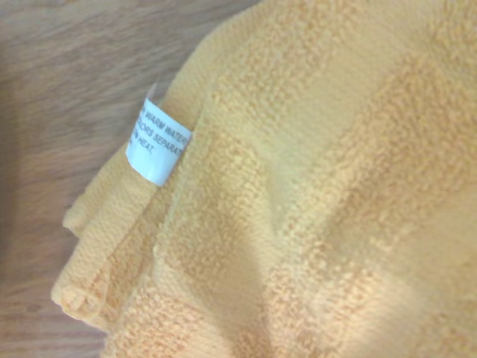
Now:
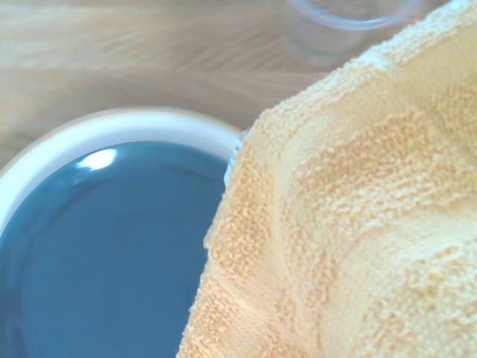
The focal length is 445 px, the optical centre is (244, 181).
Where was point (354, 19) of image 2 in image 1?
out of view
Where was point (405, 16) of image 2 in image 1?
out of view
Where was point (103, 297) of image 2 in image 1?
out of view
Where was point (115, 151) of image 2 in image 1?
out of view
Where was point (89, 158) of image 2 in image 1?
out of view
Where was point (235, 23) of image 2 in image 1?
out of view
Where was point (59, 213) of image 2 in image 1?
out of view
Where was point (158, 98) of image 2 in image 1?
out of view
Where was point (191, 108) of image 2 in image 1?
out of view
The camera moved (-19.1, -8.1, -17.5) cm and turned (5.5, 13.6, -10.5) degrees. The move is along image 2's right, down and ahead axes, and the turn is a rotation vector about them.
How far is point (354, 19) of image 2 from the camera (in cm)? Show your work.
In image 1: out of view, so can't triangulate
Depth by eye ≈ 36.0 cm
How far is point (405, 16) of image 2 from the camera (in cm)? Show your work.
In image 1: out of view, so can't triangulate
Depth by eye ≈ 36.3 cm
